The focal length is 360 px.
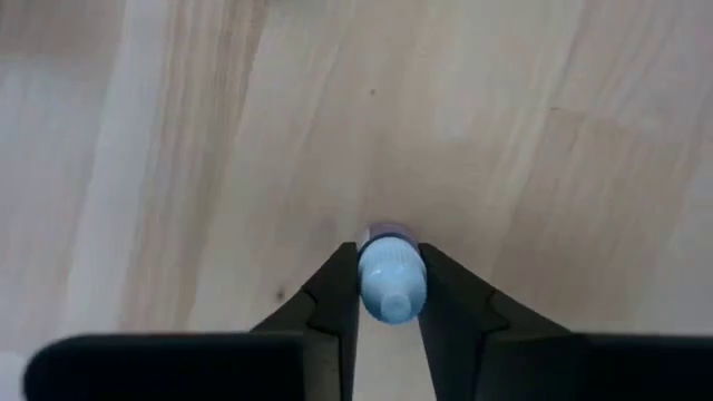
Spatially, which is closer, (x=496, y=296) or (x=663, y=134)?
(x=496, y=296)

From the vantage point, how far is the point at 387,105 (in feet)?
0.378

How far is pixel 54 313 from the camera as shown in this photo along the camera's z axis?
5.24 inches

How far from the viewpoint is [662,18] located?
0.348 ft

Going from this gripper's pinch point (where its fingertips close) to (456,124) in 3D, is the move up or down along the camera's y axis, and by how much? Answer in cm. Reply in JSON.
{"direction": "up", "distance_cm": 4.2}

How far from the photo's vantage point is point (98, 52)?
0.400 ft

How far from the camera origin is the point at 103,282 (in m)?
0.130

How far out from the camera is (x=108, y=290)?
130 millimetres

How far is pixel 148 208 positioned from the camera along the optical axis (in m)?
0.126

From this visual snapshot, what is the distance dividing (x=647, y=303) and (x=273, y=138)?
0.132 meters

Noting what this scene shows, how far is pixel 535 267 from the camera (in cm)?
11.6

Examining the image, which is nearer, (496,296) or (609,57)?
(496,296)

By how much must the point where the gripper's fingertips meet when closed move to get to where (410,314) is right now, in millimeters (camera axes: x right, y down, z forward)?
(2, 8, -28)

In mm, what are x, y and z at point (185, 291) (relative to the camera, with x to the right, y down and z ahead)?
(-60, 33, 127)

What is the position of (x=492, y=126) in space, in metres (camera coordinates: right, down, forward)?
(0.043, -0.023, 0.113)

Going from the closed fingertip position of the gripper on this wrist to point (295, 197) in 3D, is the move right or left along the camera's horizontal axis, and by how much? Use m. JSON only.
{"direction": "left", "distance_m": 0.030}

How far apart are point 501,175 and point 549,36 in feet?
0.145

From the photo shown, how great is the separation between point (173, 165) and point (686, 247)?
0.168 meters

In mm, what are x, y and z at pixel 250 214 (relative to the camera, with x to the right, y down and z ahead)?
(-35, 5, 123)

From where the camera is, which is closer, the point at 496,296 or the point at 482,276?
the point at 496,296

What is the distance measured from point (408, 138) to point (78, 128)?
0.114 meters

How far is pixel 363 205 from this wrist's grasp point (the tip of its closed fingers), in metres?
0.021

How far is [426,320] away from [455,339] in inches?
0.74

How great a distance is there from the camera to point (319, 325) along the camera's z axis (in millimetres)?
61

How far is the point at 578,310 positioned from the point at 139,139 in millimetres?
157
